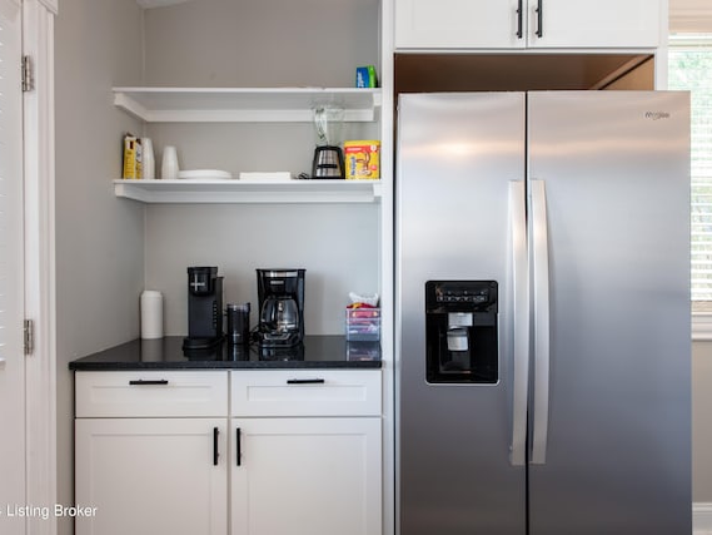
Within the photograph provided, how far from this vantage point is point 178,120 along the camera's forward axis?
7.51 ft

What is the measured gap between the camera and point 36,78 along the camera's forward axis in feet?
5.01

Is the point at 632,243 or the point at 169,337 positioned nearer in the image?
the point at 632,243

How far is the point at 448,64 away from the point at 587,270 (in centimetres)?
97

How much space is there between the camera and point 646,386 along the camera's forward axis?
1603 millimetres

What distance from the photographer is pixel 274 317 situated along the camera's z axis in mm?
2108

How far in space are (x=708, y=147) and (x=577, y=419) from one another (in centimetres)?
151

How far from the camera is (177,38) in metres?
2.34

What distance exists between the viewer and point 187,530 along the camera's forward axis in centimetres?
177

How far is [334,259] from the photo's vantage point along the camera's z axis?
235 centimetres

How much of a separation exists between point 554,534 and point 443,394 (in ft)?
1.89

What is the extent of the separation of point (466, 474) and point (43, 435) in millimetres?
1349

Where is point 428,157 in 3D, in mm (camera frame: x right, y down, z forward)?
(232, -352, 1607)

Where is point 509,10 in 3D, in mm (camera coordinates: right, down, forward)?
(546, -909, 1779)

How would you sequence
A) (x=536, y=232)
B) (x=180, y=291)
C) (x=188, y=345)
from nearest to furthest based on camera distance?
(x=536, y=232), (x=188, y=345), (x=180, y=291)

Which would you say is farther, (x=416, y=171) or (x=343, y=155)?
(x=343, y=155)

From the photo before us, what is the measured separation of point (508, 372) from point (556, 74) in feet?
4.24

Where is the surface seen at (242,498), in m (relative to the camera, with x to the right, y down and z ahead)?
(-0.40, 0.81, 1.78)

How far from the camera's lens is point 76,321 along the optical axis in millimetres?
1762

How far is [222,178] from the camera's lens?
2059mm

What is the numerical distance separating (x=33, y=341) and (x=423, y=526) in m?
1.36

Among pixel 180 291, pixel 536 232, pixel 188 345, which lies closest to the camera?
pixel 536 232

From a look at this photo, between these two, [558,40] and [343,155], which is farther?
[343,155]
